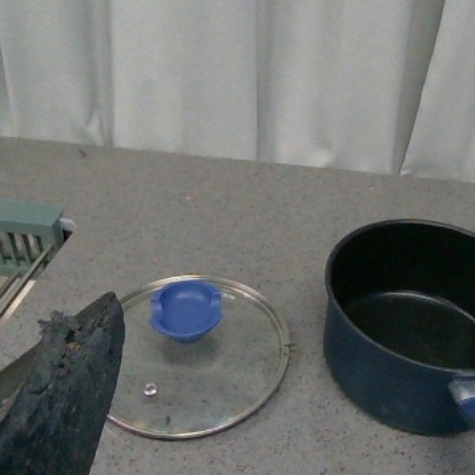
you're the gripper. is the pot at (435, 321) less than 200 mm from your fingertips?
No.
